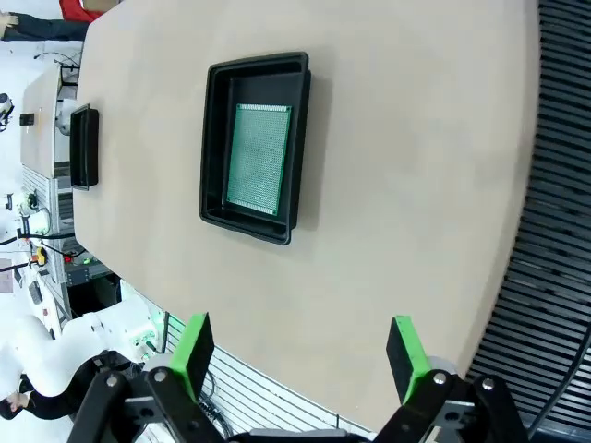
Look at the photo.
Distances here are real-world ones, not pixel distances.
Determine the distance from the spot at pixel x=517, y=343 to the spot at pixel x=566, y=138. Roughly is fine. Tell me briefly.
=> 17 centimetres or so.
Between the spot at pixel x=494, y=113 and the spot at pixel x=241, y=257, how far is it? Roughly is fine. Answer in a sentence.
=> I'd say 32 centimetres.
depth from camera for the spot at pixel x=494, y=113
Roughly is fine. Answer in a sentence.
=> The depth is 23 centimetres.
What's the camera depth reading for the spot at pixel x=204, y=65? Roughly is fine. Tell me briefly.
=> Approximately 40 centimetres.
